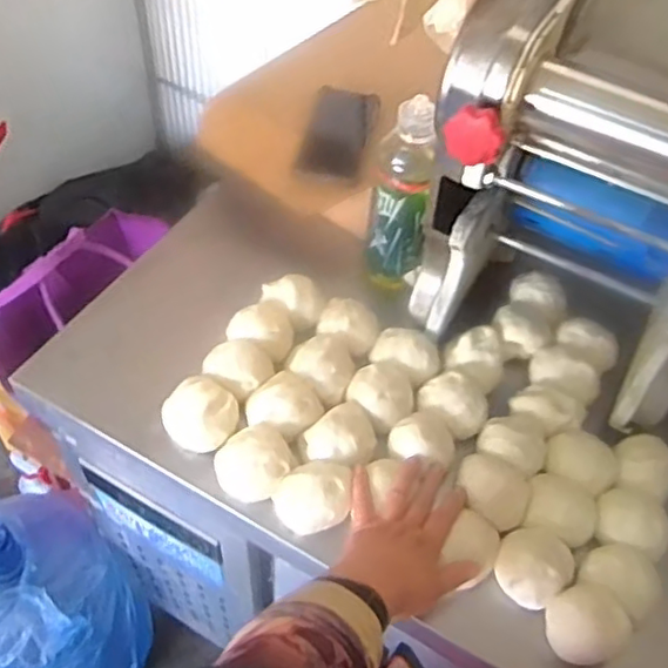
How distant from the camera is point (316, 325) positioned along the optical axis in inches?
32.13

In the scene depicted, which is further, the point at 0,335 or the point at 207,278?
the point at 0,335

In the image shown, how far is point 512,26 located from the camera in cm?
57.3

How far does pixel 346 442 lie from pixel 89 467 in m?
0.347

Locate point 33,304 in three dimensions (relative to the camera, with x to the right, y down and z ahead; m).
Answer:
(-0.427, -0.040, 1.038)

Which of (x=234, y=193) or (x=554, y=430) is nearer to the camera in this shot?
(x=554, y=430)

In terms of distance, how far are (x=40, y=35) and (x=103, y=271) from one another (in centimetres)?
45.1

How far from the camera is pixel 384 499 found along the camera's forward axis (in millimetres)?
657

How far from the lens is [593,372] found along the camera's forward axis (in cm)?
77.0

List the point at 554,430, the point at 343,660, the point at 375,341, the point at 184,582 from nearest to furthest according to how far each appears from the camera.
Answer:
the point at 343,660
the point at 554,430
the point at 375,341
the point at 184,582

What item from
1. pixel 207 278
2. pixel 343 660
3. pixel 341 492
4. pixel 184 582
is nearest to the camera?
pixel 343 660

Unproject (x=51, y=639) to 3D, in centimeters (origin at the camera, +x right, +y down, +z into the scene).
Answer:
(-39.8, 43.0, 99.5)

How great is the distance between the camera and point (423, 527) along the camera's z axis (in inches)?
25.00

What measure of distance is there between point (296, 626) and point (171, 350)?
1.518 ft

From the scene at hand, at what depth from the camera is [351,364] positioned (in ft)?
2.555

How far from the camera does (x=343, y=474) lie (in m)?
0.671

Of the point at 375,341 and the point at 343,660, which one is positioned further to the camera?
the point at 375,341

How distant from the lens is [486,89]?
0.566 m

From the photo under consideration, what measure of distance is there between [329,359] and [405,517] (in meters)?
0.188

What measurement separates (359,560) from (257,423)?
0.195 metres

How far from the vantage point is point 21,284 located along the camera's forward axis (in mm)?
1029

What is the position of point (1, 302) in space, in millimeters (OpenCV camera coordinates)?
(-475, -44, 1047)

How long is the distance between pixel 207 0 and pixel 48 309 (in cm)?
70.8
